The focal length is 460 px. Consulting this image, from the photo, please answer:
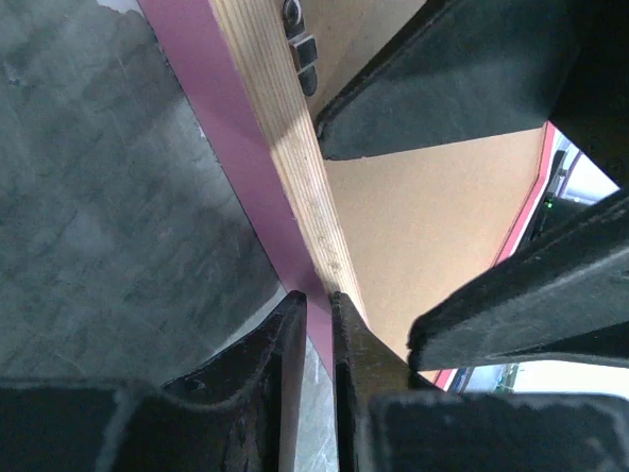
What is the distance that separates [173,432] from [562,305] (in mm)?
60

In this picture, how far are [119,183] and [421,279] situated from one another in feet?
0.614

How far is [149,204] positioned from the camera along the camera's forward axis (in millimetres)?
103

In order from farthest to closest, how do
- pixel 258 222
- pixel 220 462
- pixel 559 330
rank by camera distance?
pixel 258 222, pixel 559 330, pixel 220 462

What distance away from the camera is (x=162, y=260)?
0.364 ft

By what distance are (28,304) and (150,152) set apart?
0.124 ft

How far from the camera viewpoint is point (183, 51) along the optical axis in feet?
0.300

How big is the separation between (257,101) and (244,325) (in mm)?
77

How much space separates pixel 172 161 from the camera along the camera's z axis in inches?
4.12

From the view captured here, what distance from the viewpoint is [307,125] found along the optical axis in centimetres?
10.8

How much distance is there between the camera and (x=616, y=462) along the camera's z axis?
0.096 ft

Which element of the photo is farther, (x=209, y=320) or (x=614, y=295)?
(x=209, y=320)

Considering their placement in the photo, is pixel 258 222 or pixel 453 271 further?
pixel 453 271

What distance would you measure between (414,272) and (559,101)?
4.72 inches

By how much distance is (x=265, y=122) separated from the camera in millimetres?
97

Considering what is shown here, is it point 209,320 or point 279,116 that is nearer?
point 279,116

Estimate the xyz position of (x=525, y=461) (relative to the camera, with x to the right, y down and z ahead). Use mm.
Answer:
(14, 15, 30)

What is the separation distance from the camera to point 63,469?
0.031 meters

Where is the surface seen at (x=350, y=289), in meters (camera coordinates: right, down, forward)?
(0.012, 0.018, 0.151)

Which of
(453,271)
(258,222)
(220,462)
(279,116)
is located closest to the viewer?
(220,462)

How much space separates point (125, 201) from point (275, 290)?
68mm

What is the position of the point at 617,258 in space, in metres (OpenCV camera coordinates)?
(0.043, 0.003, 0.063)

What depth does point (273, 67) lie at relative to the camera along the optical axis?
0.307 ft
